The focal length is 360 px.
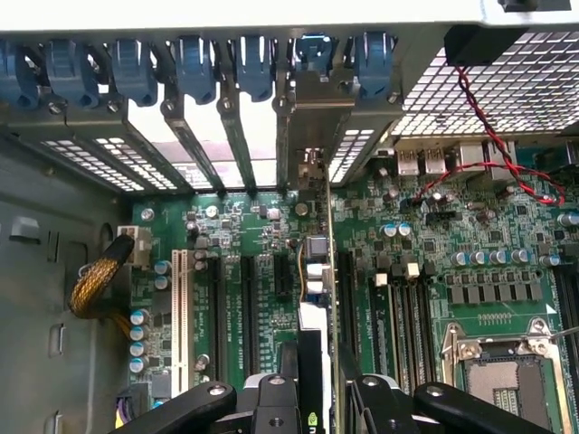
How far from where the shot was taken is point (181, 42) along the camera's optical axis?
0.354 ft

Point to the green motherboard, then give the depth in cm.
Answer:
(452, 234), 23.5 cm

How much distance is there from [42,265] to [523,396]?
0.902 ft

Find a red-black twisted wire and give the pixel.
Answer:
(499, 149)

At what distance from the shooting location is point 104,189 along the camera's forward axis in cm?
20.6

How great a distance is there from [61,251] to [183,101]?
99 mm

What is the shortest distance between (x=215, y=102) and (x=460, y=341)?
0.202 m

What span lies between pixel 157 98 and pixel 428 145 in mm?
161

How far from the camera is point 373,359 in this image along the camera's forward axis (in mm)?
220

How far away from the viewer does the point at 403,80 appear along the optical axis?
13.8 cm

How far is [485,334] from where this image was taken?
22.4 cm

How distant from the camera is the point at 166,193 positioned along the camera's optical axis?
0.752 feet

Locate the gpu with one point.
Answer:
[315, 330]

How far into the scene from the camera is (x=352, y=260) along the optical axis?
22.8cm

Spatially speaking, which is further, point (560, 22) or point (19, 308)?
point (19, 308)

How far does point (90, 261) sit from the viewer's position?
0.631ft

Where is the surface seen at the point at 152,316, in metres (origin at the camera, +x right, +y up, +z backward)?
(-0.084, -0.059, -0.219)

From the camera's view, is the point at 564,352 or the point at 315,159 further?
the point at 564,352

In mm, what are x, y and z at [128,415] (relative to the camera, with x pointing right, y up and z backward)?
(-83, -101, -183)

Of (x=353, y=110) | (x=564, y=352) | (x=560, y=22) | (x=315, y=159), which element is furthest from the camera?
(x=564, y=352)
